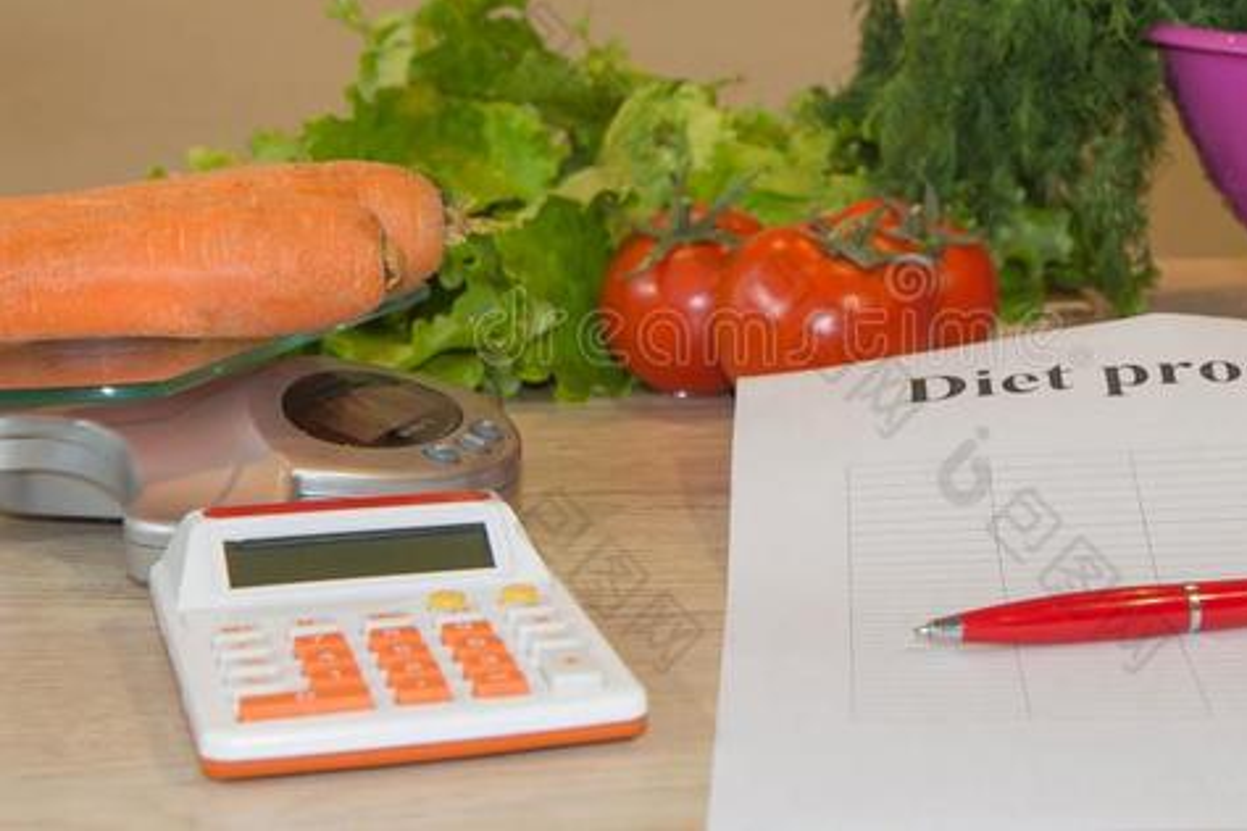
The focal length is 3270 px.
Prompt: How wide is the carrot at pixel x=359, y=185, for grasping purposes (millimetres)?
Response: 34

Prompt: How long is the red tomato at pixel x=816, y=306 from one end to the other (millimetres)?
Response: 62

